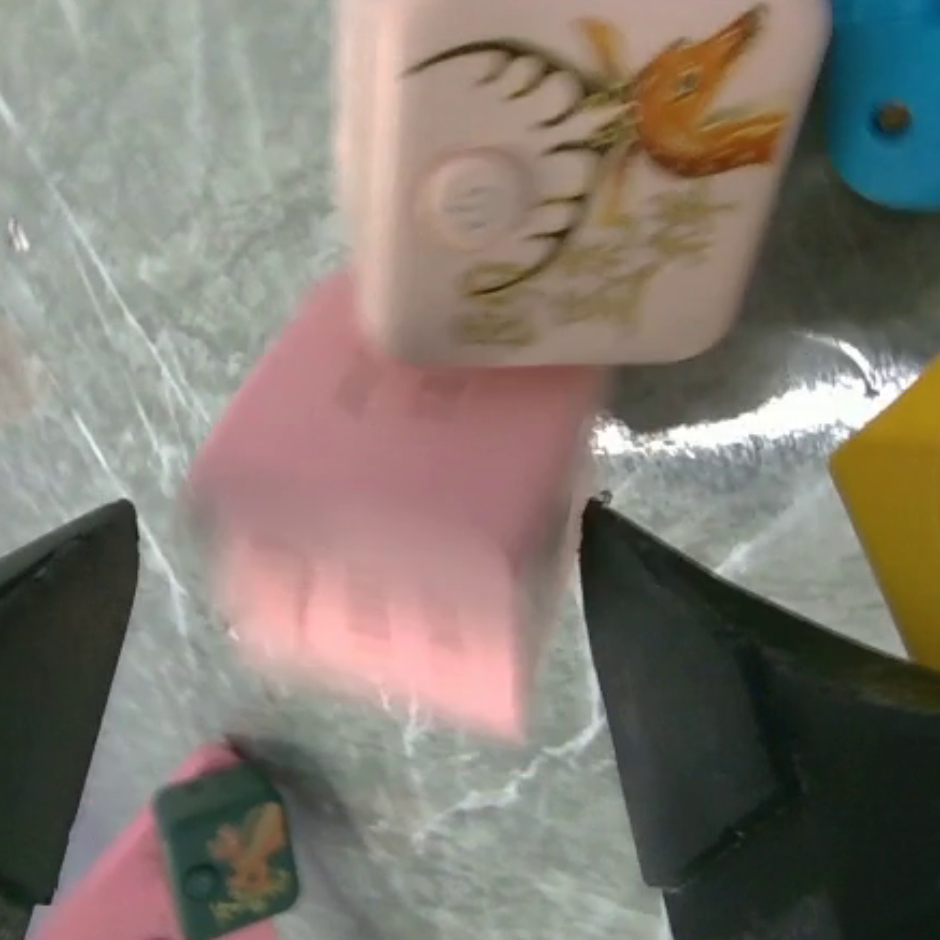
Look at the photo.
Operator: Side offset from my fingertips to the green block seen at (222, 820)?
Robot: About 0.067 meters to the left.
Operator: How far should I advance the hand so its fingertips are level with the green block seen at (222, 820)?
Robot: Something like 0.022 meters.
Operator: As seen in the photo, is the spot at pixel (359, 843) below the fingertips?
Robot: Yes.
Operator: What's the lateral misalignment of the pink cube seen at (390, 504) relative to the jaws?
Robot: 0.006 meters to the right, approximately.
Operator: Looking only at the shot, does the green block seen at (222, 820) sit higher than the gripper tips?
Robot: No.
